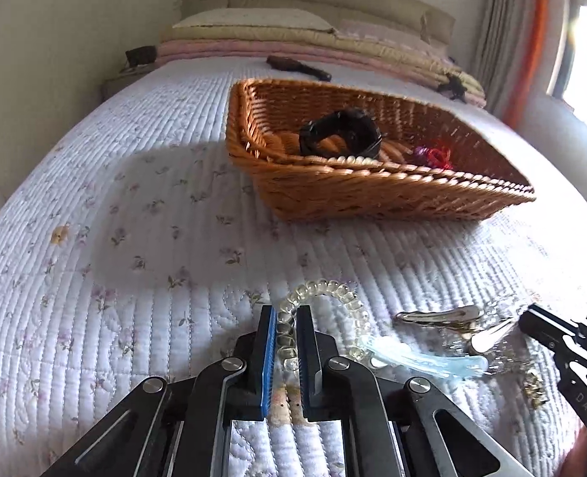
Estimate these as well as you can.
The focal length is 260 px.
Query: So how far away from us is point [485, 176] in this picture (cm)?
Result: It's roughly 23.5 centimeters from the lens.
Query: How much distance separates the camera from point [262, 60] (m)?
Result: Around 0.787 meters.
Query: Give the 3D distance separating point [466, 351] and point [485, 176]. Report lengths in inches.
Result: That's roughly 8.4 inches.
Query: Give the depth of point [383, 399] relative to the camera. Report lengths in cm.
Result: Approximately 6.3 centimeters.
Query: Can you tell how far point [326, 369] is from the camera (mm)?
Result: Around 74 millimeters.
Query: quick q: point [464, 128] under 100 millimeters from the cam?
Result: No.
